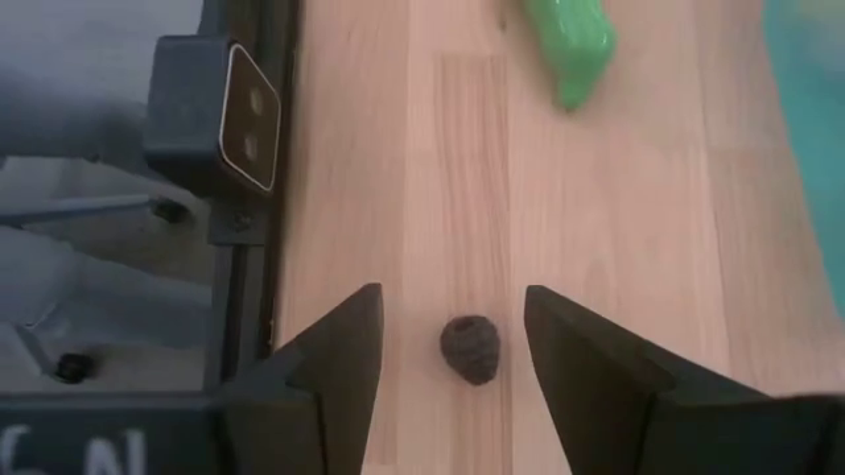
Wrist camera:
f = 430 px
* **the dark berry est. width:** 2.2 centimeters.
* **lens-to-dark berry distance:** 15.7 centimeters.
